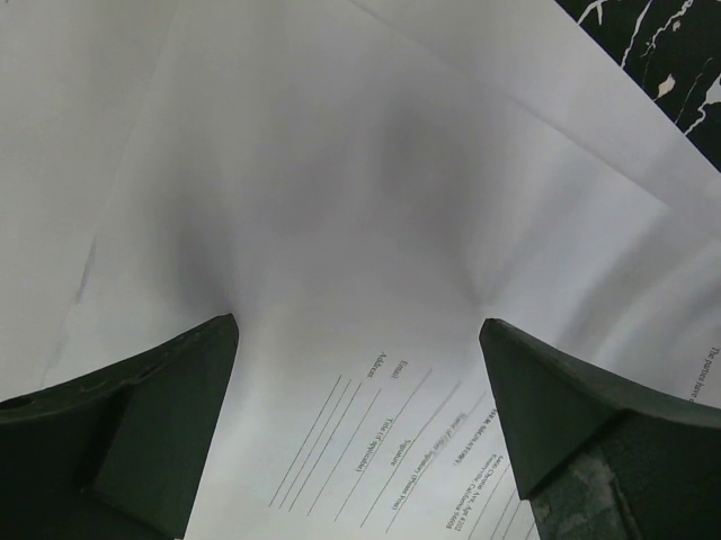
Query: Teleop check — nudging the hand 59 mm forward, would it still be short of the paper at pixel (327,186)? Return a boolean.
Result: False
